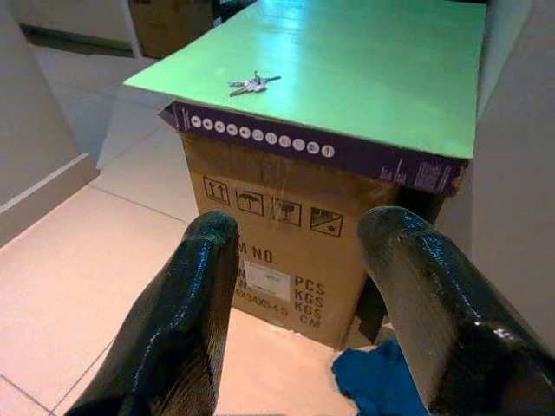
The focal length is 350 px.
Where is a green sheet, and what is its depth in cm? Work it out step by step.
Position in the image: (382, 71)
Endpoints: (193, 43), (476, 82)
Apparent span = √((476 − 193)² + (82 − 43)²) = 286 px
Actual span ≈ 43.5 cm
Depth = focal length × actual span ÷ apparent span = 350 × 43.5 ÷ 286 = 53.2 cm
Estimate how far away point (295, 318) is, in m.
0.75
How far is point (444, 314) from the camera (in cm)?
6.3
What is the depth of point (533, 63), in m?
0.34
